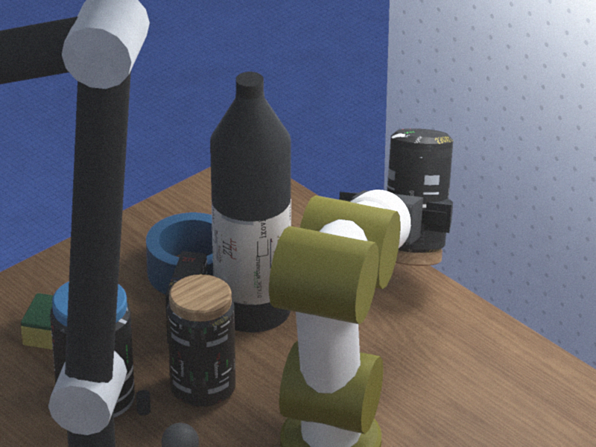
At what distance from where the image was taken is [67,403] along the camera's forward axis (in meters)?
2.15

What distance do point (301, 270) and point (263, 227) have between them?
30.5 centimetres

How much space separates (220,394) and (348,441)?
0.18 m

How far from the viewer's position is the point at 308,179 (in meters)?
4.14

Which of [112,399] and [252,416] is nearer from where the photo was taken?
[112,399]

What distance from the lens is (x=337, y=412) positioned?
2285mm

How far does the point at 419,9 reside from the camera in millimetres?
2898

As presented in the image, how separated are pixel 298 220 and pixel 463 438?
435mm

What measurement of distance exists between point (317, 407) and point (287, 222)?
27.7 cm

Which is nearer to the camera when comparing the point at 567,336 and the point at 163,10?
the point at 567,336

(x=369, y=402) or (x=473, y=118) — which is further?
(x=473, y=118)

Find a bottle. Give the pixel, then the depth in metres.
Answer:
(249, 201), 2.442 metres

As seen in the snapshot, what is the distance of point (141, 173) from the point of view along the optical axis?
4.16 m

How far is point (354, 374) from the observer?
7.479 feet

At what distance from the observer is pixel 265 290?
251.8cm

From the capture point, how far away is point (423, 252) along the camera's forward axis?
2.55 m

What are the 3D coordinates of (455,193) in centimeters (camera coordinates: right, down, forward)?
(21.0, -4.0, 299.6)

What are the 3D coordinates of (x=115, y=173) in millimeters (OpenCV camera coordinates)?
(-162, -45, 2000)
